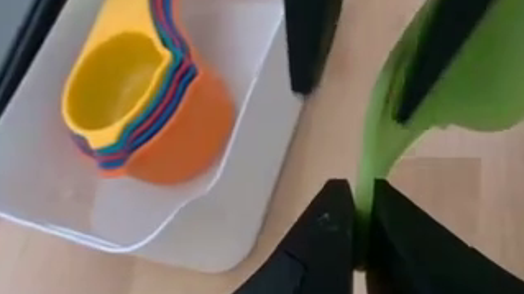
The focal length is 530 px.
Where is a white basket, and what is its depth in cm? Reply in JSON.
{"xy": [188, 224], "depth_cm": 22.9}
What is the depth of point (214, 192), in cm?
23.8
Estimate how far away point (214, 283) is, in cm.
28.2
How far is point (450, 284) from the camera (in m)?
0.06
